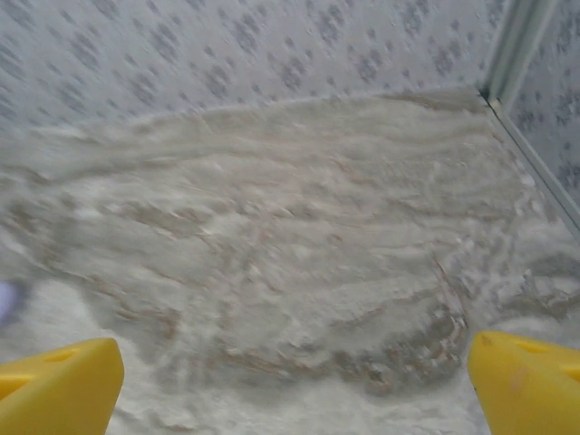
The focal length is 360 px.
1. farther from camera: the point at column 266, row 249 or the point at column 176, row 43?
The point at column 176, row 43.
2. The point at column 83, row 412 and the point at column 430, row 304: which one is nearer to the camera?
The point at column 83, row 412.
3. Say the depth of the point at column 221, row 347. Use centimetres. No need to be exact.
Approximately 30 cm.
